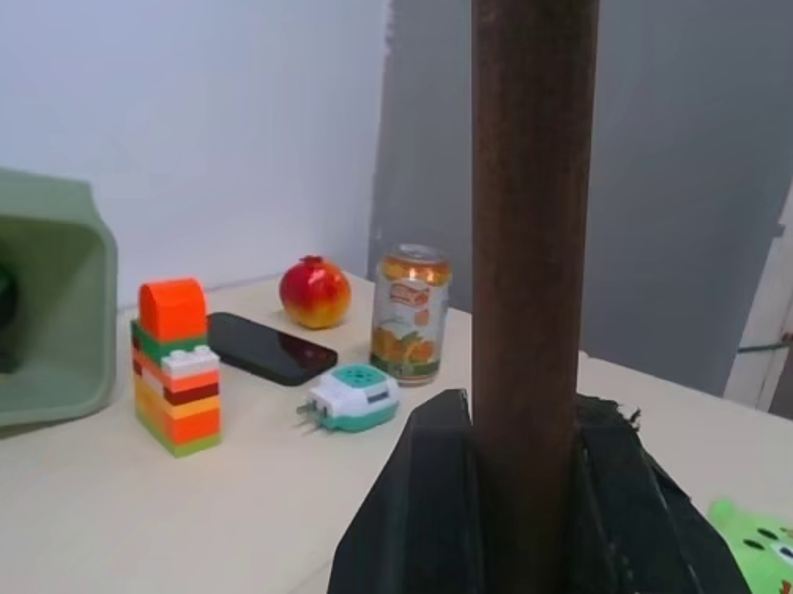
what length is the toy at (177, 397)
In centimeters, please. Answer in JSON.
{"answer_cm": 11.2}
